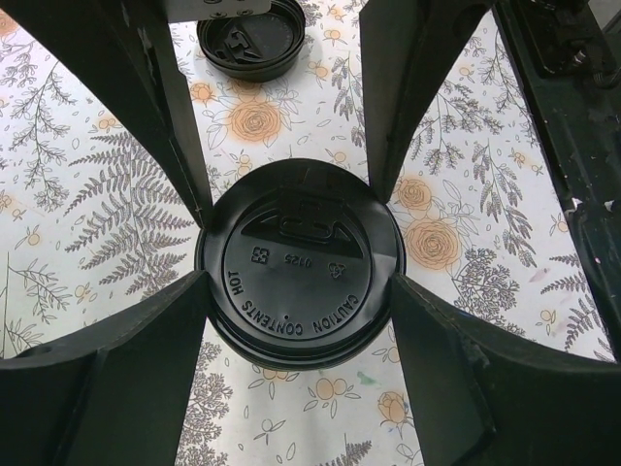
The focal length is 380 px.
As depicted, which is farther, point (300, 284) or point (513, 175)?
point (513, 175)

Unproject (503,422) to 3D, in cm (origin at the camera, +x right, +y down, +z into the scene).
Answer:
(3.5, 3.3, 6.6)

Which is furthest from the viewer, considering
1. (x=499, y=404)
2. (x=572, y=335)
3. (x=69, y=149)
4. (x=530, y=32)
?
(x=530, y=32)

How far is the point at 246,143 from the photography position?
30.8cm

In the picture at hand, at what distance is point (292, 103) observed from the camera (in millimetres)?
323

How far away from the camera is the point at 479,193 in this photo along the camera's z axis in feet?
0.973

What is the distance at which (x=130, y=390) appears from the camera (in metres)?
0.083

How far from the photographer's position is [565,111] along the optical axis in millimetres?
330

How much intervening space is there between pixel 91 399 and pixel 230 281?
8.0 centimetres

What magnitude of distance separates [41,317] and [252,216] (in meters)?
0.195

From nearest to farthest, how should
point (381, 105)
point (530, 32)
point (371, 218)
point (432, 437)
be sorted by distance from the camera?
point (432, 437) < point (381, 105) < point (371, 218) < point (530, 32)

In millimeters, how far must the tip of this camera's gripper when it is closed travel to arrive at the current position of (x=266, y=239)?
22

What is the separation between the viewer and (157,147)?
117mm

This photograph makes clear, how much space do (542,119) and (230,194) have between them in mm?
302

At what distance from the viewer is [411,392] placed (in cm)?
12.0

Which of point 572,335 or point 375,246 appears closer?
point 375,246

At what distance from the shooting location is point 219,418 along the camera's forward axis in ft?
0.770

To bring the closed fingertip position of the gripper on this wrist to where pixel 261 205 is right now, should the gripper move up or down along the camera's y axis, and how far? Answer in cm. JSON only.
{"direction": "up", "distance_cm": 3.1}

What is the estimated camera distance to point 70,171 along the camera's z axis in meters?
0.295

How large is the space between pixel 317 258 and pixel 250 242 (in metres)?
0.027

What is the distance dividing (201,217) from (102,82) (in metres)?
0.062

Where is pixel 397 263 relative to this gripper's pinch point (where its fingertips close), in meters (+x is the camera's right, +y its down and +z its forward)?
(0.039, -0.007, 0.001)

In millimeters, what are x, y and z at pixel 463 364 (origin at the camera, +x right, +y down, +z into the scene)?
(35, 28, 82)

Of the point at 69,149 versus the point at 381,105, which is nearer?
the point at 381,105

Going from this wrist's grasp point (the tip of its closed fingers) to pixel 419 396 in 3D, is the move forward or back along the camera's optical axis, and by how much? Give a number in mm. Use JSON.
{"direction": "back", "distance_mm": 37}

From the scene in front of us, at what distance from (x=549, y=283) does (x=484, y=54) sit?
21.8 centimetres

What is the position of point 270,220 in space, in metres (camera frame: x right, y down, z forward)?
(-0.013, -0.006, 0.155)
